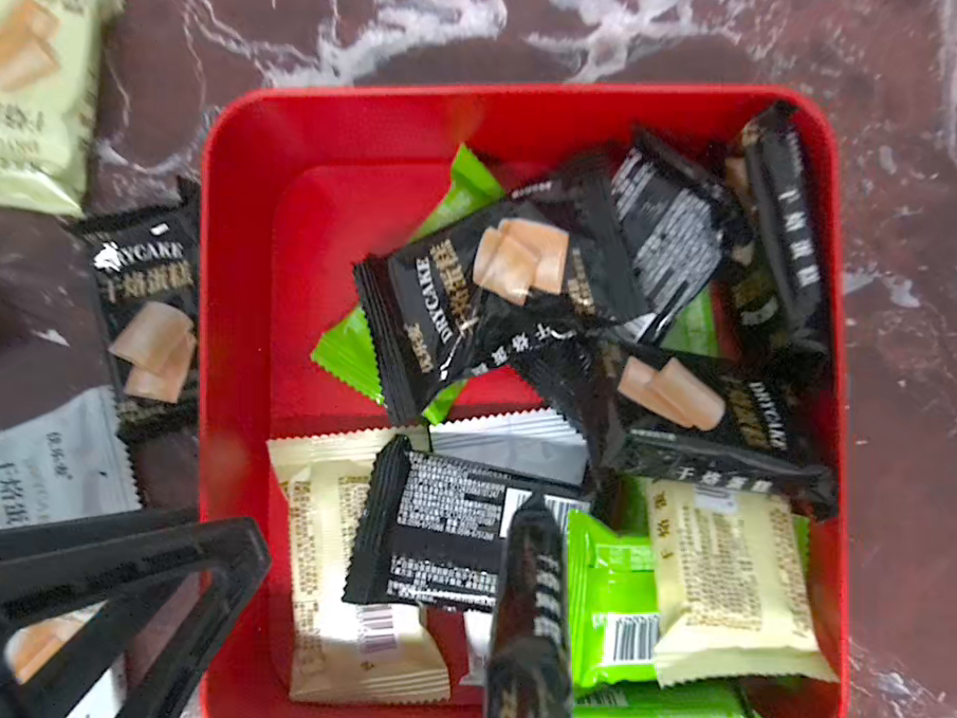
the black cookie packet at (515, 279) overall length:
8.7 cm
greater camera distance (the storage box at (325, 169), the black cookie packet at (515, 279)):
the storage box
